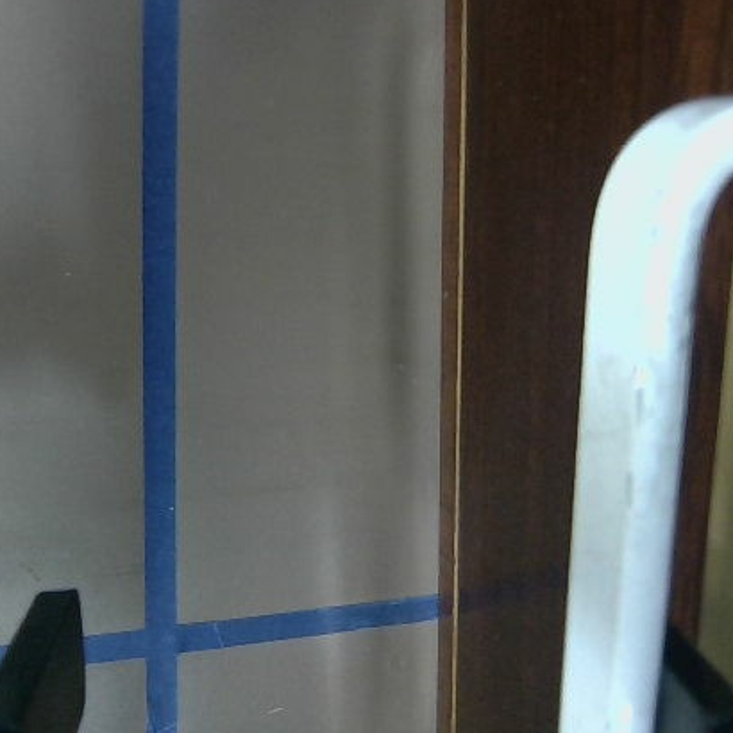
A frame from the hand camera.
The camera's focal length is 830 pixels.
1. Compared with the jaws, is the white metal handle at (665, 179) on the left or the right?
Right
2. State the up/down offset of the white metal handle at (665, 179) from the gripper's pointing line in the gripper frame. [m]
Up: 0.081 m
